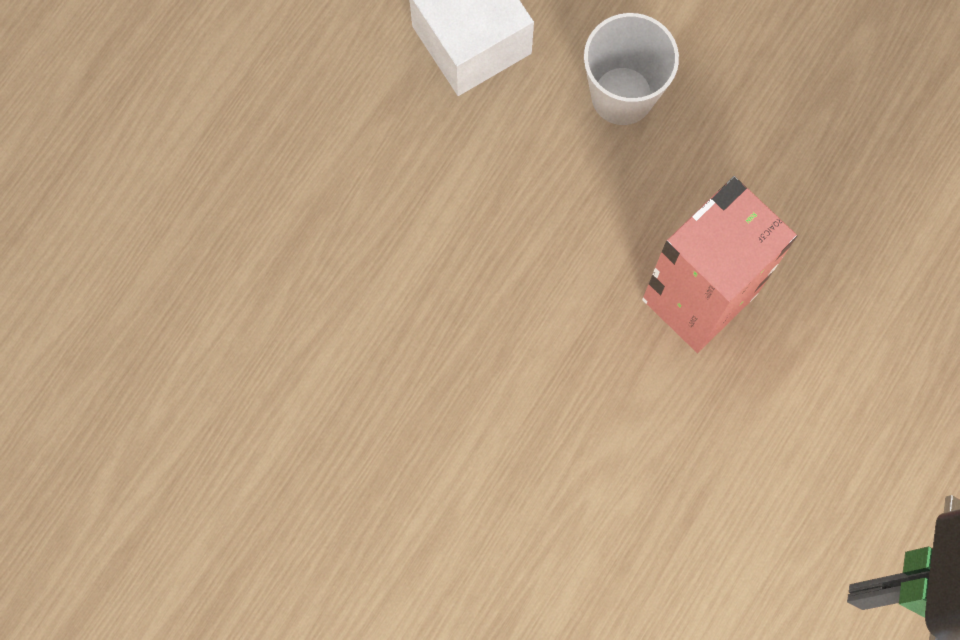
### For the box seen at (717,263) and the cup seen at (629,66), whose distance to the camera is larger?
the cup

### Checking: how far is point (464,79) from my camera right now?
~1.34m

### From this vantage point, how far off is point (651,74)?
~1.35m

### Give me the range from the camera to point (227,569).
~1.28m

